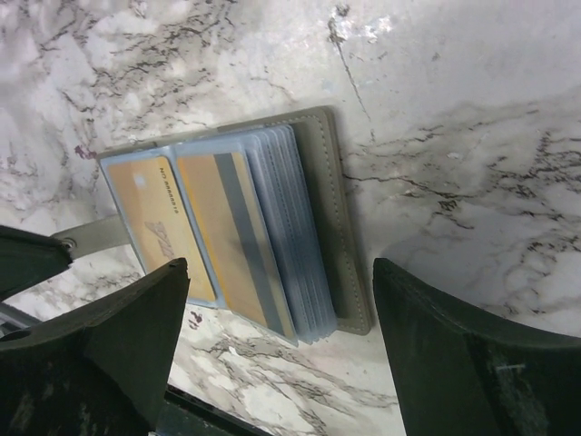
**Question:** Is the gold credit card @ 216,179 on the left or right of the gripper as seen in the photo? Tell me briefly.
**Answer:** Looks like left.

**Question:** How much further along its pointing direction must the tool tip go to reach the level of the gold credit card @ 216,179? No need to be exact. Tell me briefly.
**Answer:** About 27 mm, forward only.

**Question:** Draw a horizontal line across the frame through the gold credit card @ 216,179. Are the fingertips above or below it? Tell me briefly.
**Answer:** In the frame, the fingertips are below the gold credit card @ 216,179.

